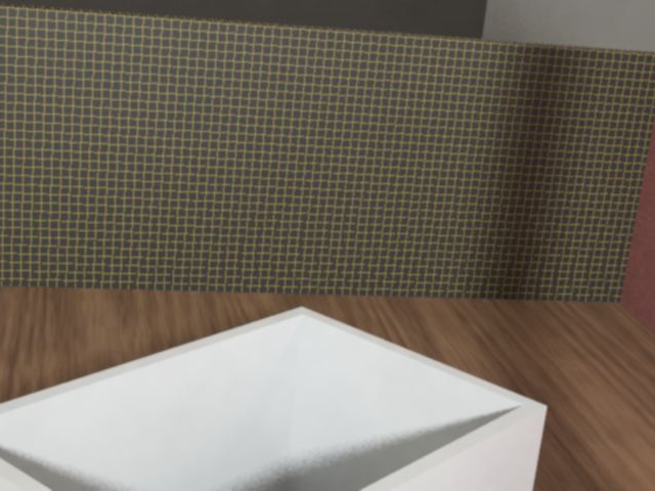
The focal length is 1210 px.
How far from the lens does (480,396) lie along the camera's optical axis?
2.487ft

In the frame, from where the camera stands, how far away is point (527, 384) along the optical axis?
119.8 centimetres

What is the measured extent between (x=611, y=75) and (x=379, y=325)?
38.7 cm

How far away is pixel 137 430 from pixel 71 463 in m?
0.05

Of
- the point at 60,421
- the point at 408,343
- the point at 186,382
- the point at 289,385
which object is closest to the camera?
the point at 60,421

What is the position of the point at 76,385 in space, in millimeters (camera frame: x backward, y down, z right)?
(-700, 81, -145)

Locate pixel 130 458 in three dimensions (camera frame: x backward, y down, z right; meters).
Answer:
(-0.747, 0.132, -0.122)

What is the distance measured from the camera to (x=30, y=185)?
4.178 ft

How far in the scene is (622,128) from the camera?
138.5cm

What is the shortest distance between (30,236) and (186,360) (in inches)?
22.92

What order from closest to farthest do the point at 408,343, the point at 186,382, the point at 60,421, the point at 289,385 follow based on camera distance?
the point at 60,421
the point at 186,382
the point at 289,385
the point at 408,343

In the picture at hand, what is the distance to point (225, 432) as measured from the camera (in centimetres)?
81.3

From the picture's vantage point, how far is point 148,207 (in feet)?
4.29

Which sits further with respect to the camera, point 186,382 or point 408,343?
point 408,343

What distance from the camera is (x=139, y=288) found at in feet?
4.38

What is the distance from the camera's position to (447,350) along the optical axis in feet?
4.13

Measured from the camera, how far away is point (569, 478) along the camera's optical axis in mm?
1019

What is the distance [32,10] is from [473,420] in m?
0.69

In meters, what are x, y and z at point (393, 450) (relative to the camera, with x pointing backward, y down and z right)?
(-0.812, 0.138, 0.044)

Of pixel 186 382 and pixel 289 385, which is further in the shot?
pixel 289 385

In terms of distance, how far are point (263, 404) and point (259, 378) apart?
0.02 metres

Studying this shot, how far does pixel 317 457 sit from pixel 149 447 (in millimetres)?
147
